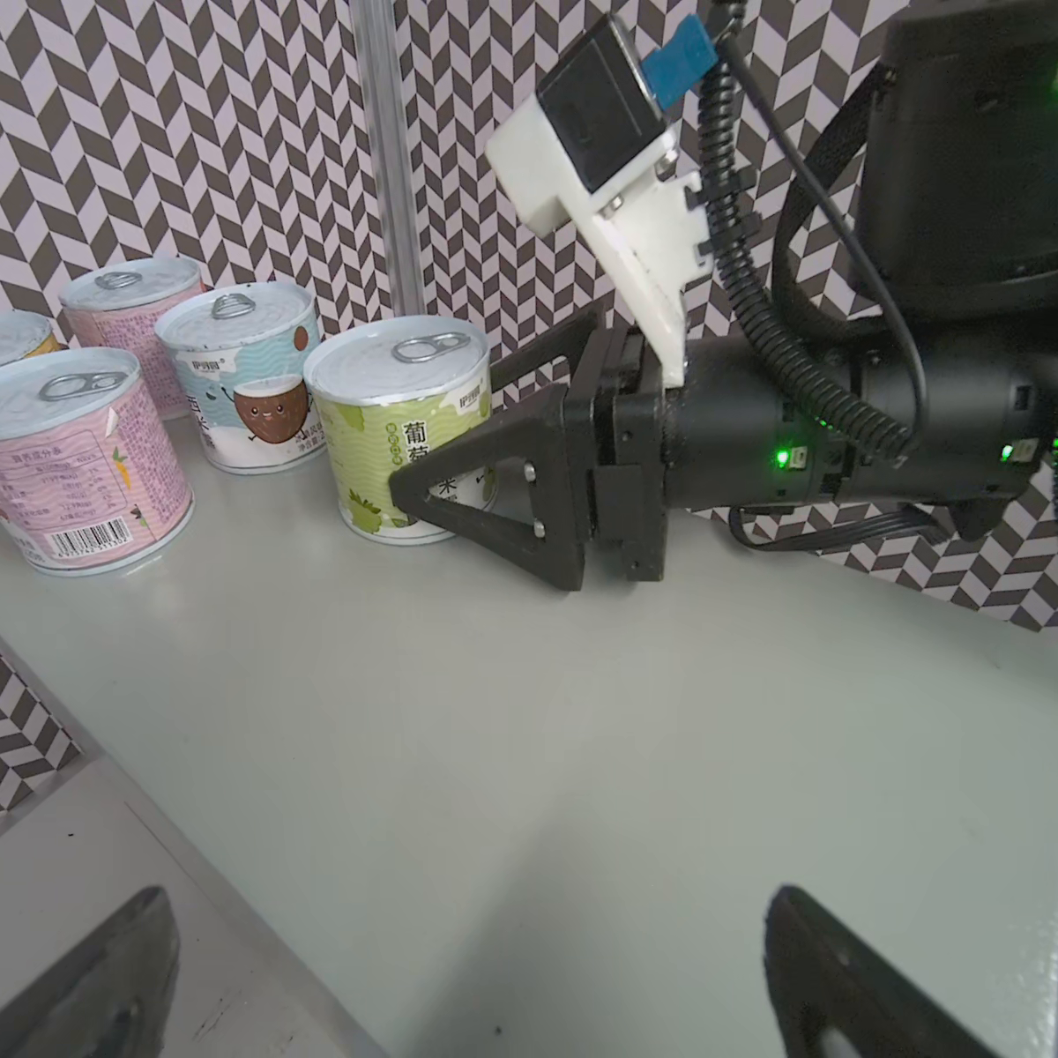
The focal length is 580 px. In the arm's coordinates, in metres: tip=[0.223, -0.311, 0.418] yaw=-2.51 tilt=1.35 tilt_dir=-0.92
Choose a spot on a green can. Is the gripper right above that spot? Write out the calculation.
Green can: at (353, 439)
Spot straight below the gripper: (481, 1036)
Gap right in the picture ≈ -0.037 m
Gap up in the picture ≈ 0.168 m
Picture right, in the arm's axes = (cos(yaw), sin(yaw)) = (cos(-2.51), sin(-2.51)) = (-0.807, -0.590)
Picture up, in the arm's axes = (-sin(yaw), cos(yaw)) = (0.590, -0.807)
Move = gap right · picture right + gap up · picture up = -0.037 · (-0.807, -0.590) + 0.168 · (0.590, -0.807) = (0.129, -0.114) m
Goal = tip + move = (0.223, -0.311) + (0.129, -0.114) = (0.352, -0.425) m
Length of the move = √(0.129² + (-0.114)²) = 0.172 m
Lined up (within 0.02 m)? 0.172 ≥ 0.02, so no
